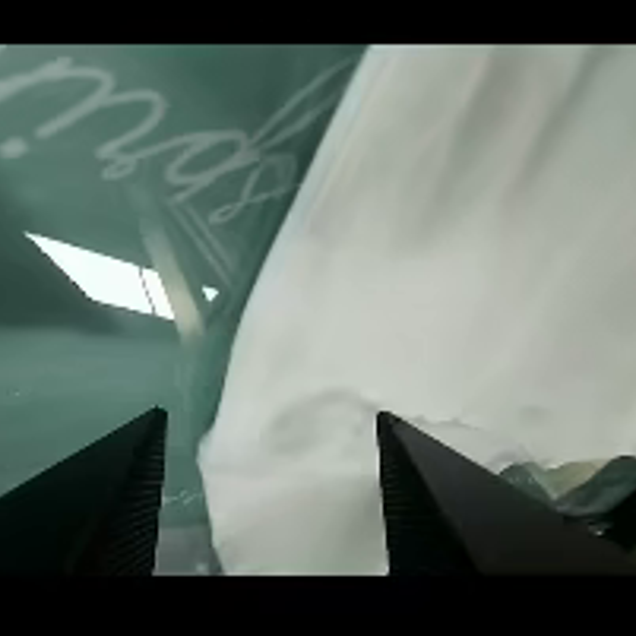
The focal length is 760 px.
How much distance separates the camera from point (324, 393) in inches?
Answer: 9.7in
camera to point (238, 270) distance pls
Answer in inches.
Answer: 7.0in
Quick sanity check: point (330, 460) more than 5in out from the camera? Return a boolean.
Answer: true
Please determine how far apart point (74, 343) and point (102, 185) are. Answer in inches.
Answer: 1.7in
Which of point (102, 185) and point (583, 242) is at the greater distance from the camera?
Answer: point (583, 242)
